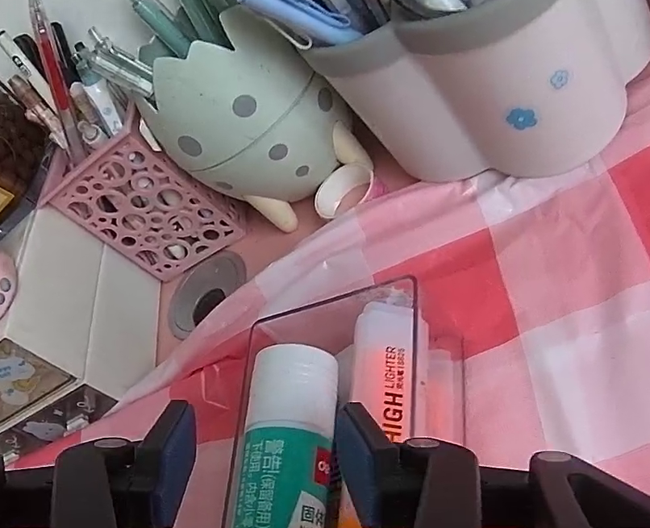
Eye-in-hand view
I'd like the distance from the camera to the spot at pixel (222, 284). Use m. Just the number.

0.335

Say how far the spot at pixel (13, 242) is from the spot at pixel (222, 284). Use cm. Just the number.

12.0

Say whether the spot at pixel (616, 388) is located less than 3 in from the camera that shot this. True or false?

false

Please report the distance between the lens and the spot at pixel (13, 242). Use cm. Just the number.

29.5

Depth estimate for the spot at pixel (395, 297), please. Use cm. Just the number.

20.4

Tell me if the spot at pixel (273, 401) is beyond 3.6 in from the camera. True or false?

true

